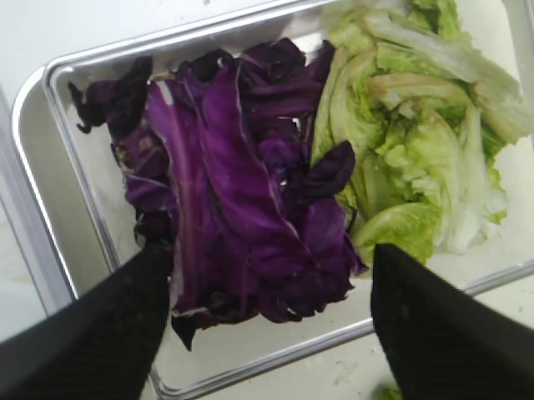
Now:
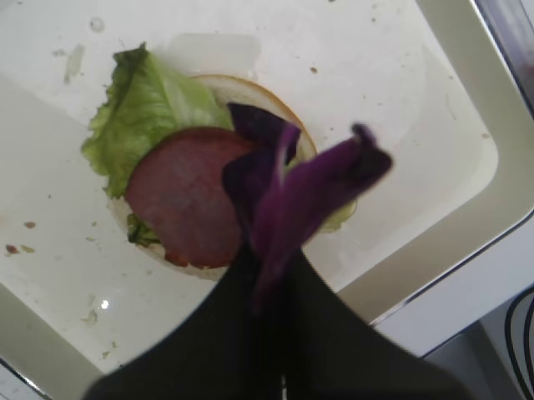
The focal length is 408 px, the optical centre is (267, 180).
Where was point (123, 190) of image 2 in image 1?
out of view
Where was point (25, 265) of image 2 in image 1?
out of view
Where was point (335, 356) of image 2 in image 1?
on the gripper
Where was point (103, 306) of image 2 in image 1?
out of view
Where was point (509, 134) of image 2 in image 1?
out of view
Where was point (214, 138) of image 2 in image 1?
out of view
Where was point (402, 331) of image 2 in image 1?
out of view
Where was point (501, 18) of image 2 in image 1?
out of view
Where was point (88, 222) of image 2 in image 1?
out of view
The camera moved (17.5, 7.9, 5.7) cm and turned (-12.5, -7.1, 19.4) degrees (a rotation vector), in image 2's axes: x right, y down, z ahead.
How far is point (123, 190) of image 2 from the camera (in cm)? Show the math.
Match in image 1: out of view, so can't triangulate
Depth ≈ 16.4 cm
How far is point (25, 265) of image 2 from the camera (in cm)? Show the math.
Match in image 1: out of view, so can't triangulate
Depth ≈ 19.7 cm
